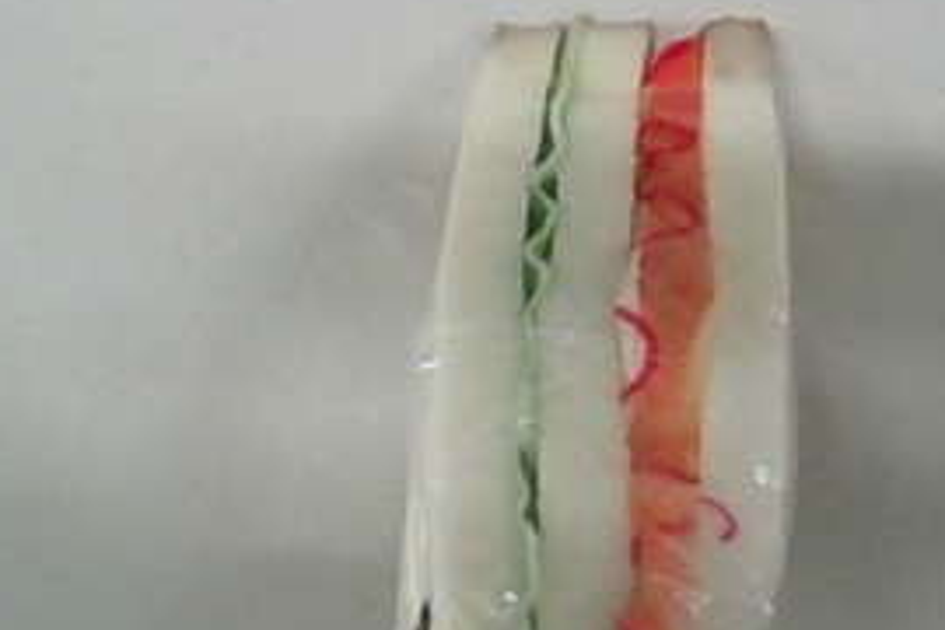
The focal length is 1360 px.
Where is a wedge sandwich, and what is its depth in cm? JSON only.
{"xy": [600, 558], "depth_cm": 16.2}
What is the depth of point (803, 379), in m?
0.24
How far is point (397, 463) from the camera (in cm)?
24.5
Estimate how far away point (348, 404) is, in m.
0.24
